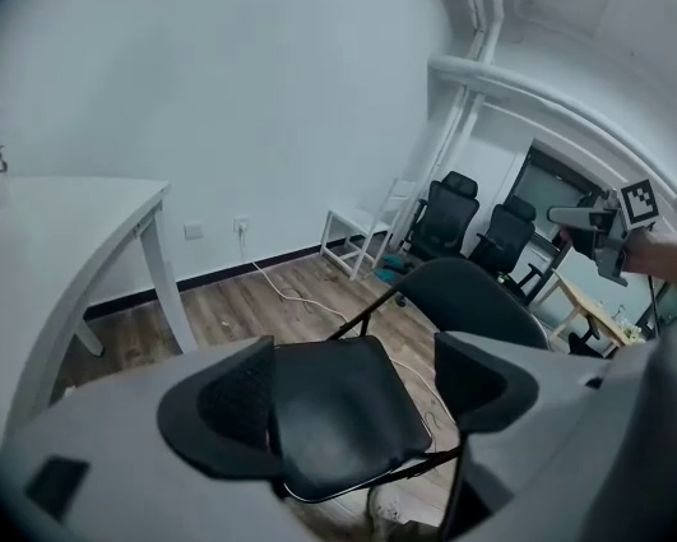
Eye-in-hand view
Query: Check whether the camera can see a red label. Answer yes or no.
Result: No.
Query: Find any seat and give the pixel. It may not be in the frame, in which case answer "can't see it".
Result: (334, 415)
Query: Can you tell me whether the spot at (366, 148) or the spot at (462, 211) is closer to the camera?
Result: The spot at (366, 148).
